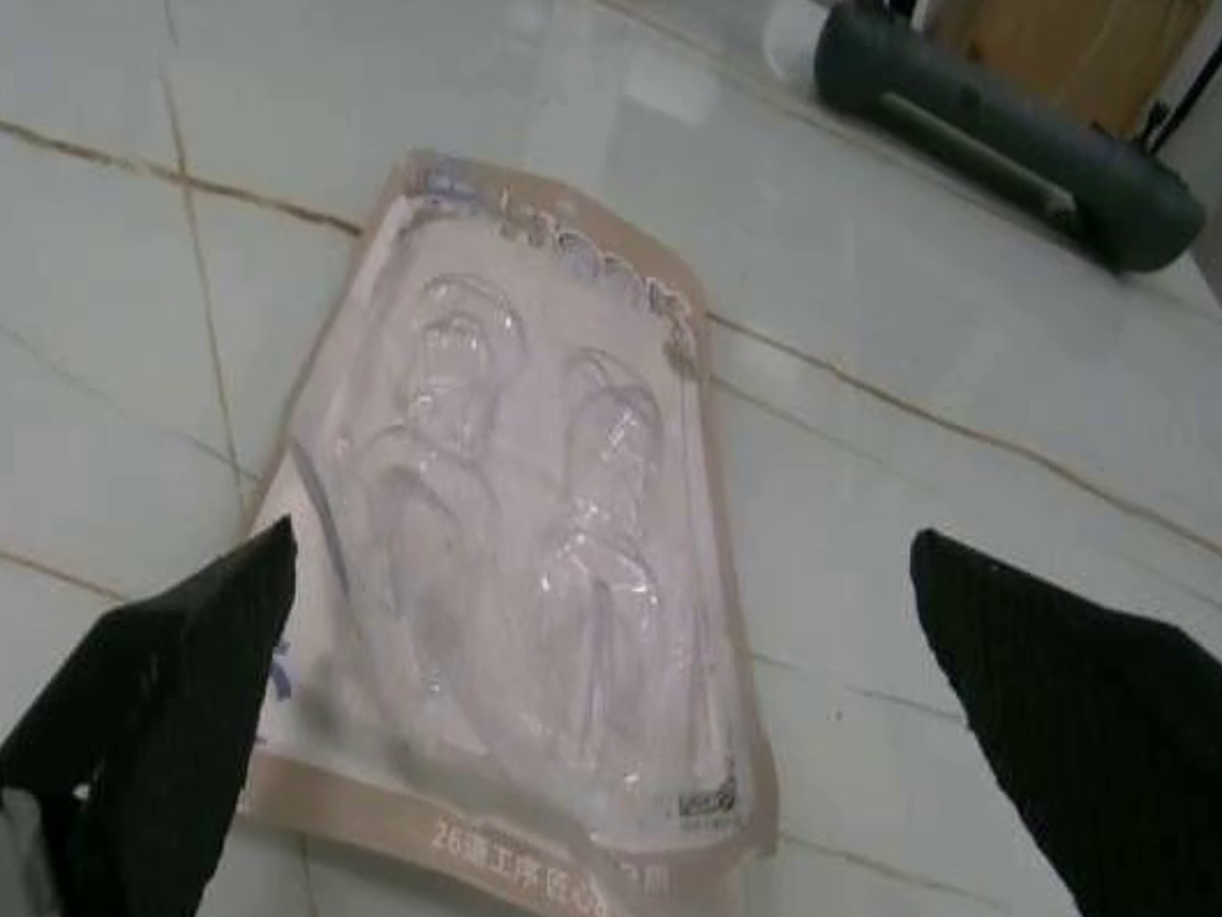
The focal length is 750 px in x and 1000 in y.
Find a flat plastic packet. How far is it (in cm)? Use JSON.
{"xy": [520, 557], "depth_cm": 16.8}
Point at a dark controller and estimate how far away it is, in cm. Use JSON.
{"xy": [1006, 121], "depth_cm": 40.1}
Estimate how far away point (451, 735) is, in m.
0.138
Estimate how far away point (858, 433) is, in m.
0.239
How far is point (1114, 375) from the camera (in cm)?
32.8
